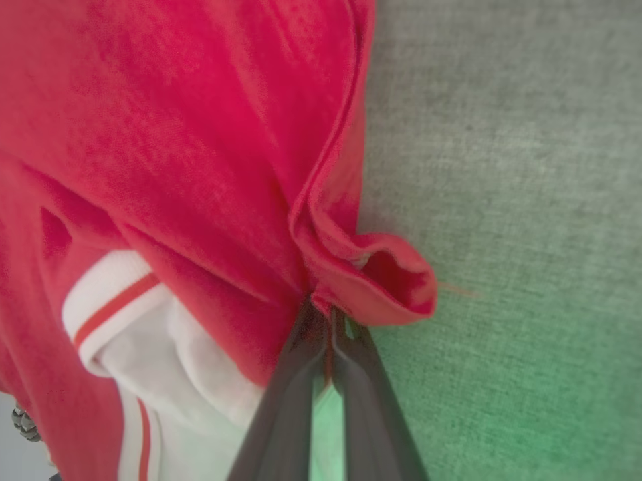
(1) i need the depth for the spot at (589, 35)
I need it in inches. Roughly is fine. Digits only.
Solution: 2
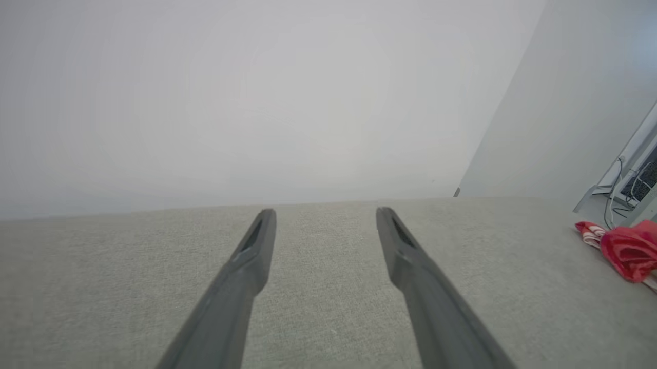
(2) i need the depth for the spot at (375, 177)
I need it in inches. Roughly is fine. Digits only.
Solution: 23
